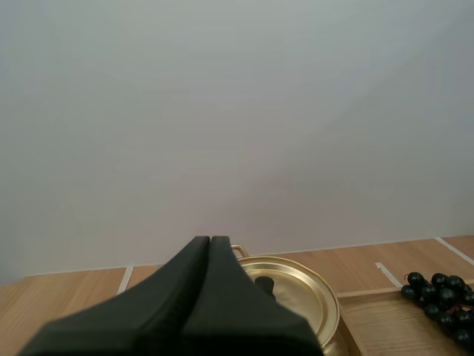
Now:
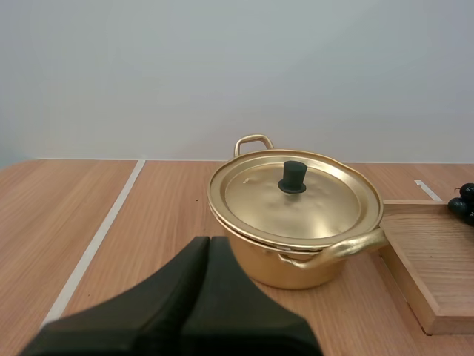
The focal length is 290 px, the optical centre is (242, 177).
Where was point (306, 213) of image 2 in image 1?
hidden
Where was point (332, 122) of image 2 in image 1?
[298, 219]
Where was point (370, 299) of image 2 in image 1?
out of view
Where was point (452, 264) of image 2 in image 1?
[408, 351]
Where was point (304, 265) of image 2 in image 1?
out of view
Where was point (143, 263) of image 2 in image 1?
out of view
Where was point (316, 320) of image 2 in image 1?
out of view
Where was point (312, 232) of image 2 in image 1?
hidden
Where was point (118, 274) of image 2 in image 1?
out of view
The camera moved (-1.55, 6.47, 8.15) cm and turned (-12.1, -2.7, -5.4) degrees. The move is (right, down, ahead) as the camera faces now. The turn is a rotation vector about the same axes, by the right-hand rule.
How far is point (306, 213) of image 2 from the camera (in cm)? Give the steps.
In image 1: hidden, so can't triangulate
Depth ≈ 25.6 cm
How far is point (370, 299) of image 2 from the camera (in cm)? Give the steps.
In image 1: out of view, so can't triangulate
Depth ≈ 26.5 cm
